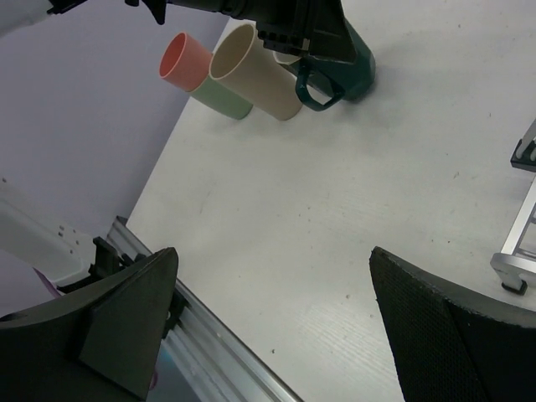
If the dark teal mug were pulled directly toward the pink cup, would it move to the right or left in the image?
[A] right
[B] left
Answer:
[B]
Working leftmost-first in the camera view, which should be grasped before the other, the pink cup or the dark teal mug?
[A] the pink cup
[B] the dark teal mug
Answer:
[A]
